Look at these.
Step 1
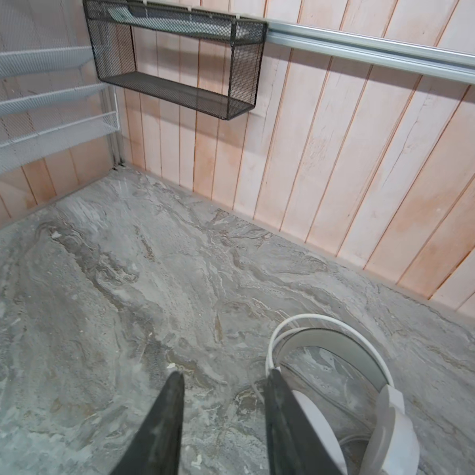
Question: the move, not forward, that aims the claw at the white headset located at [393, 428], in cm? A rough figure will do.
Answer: I'd say 19 cm right and 22 cm down.

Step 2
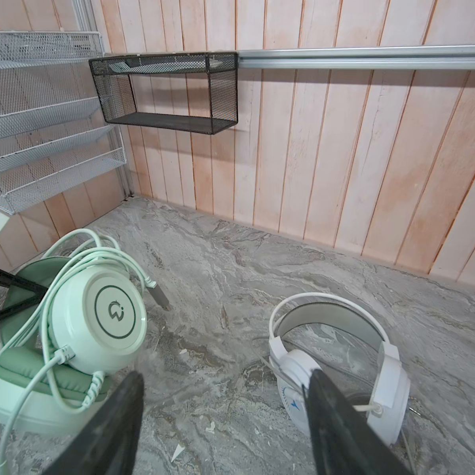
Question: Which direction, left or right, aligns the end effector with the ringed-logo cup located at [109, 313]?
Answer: Left, no doubt.

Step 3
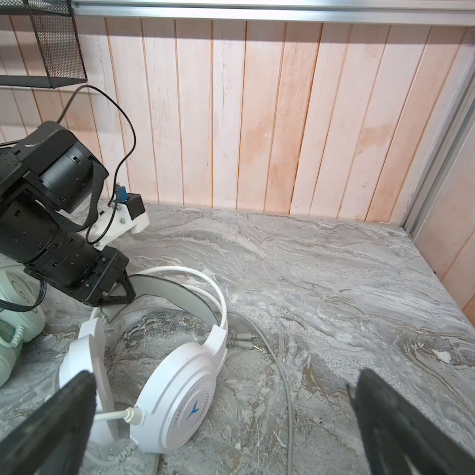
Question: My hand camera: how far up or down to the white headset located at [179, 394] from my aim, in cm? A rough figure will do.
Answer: Move 13 cm down.

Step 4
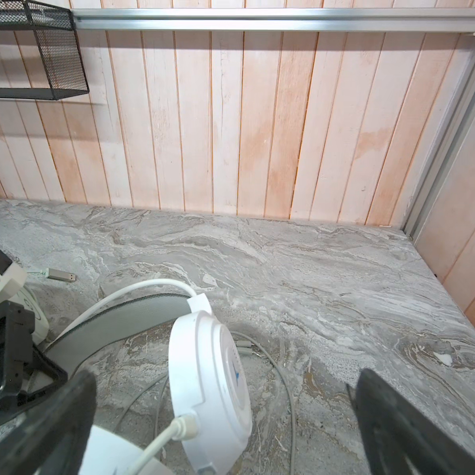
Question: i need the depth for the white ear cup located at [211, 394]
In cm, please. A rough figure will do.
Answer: The white ear cup located at [211, 394] sits about 17 cm away.

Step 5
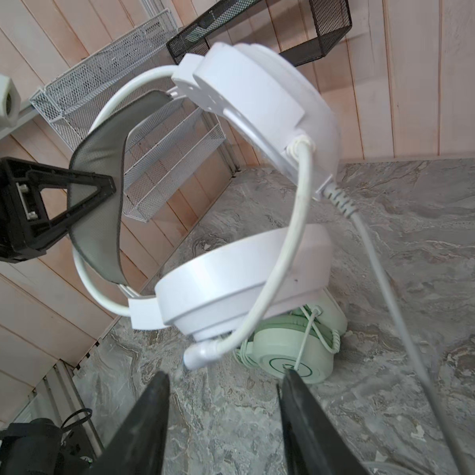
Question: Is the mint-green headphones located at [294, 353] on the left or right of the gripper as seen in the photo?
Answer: Right, judging by the image.

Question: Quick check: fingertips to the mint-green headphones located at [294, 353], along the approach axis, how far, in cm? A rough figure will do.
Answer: 15 cm or so.

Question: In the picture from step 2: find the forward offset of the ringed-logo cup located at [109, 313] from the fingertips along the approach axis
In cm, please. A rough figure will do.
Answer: Roughly 13 cm.

